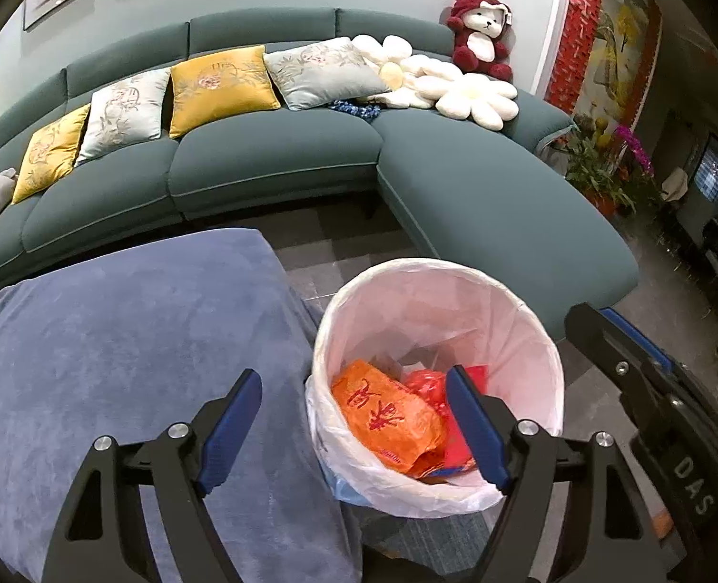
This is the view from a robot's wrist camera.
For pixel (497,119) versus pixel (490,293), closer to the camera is pixel (490,293).
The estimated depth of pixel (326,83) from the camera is 0.898 m.
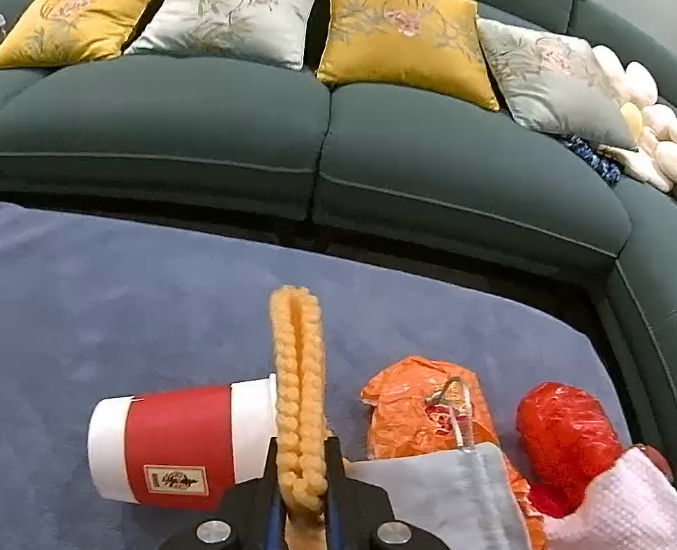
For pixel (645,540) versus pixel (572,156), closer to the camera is pixel (645,540).
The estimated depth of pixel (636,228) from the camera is 0.814 m.
